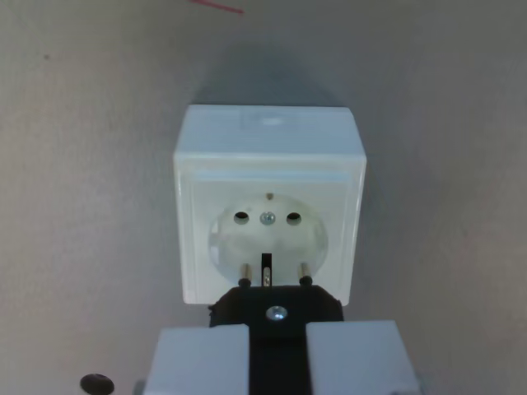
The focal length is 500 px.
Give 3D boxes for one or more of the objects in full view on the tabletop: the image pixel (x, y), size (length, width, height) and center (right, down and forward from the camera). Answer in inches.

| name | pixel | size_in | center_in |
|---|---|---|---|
| white power socket | [286, 183] | [2.3, 2.3, 2.0] | [0.1, 0.0, 7.3] |

